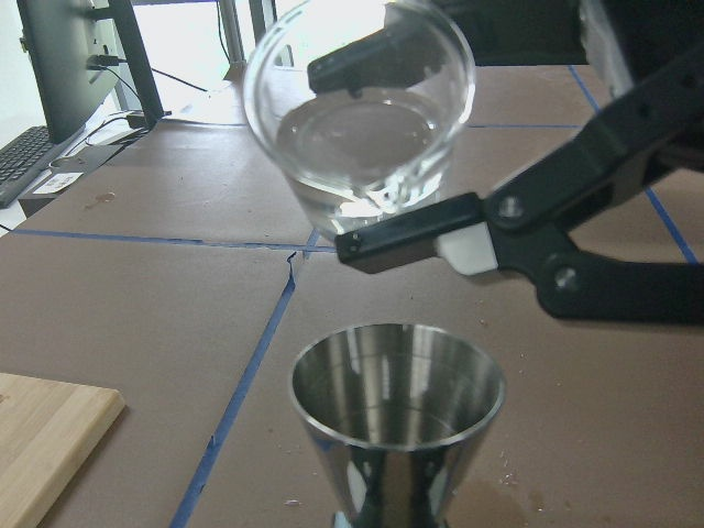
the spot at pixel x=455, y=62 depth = 12.1 centimetres
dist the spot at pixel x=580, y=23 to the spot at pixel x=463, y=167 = 62.1 centimetres
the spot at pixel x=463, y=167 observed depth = 73.3 centimetres
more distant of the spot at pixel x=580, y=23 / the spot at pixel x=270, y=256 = the spot at pixel x=270, y=256
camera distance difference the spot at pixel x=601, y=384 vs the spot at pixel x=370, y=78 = 26.4 centimetres
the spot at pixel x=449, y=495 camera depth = 17.5 centimetres
